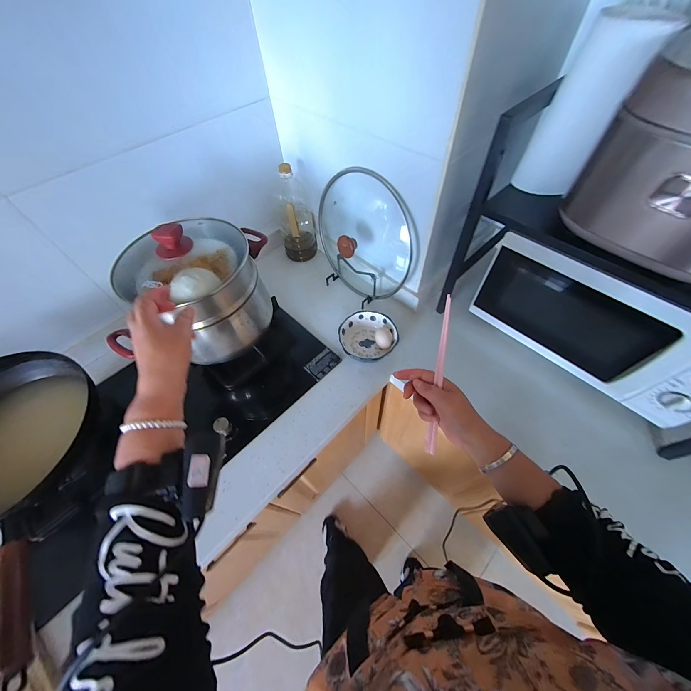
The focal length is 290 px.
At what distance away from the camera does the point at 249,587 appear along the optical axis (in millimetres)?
1140

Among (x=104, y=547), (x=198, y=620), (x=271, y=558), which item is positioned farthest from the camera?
(x=271, y=558)

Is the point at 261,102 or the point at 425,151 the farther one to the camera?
the point at 261,102

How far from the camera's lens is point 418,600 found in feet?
1.281

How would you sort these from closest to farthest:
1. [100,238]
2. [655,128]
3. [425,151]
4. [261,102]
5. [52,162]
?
[655,128]
[425,151]
[52,162]
[100,238]
[261,102]

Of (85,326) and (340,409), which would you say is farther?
(85,326)

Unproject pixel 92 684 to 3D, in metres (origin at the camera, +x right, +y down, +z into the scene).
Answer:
(-0.162, 0.218, 0.187)

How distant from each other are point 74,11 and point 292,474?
1.007 metres

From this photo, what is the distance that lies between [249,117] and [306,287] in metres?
0.476

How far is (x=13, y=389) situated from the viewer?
59.2cm

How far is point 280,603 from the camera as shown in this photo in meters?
1.101

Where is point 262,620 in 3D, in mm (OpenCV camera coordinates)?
(-308, 1022, 1081)

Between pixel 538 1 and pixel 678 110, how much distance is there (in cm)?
58.5

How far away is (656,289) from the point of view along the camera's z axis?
0.439m

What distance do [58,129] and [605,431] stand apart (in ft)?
4.341

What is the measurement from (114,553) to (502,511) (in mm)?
378

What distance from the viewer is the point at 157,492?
0.246 meters

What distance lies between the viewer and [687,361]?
0.493 metres

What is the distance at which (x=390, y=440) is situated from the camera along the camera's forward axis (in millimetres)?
1213

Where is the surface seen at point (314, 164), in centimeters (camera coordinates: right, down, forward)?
(-8.4, -49.3, 79.1)

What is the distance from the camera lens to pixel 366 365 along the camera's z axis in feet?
2.441

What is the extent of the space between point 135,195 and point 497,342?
100.8 cm

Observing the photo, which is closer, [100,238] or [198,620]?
[198,620]
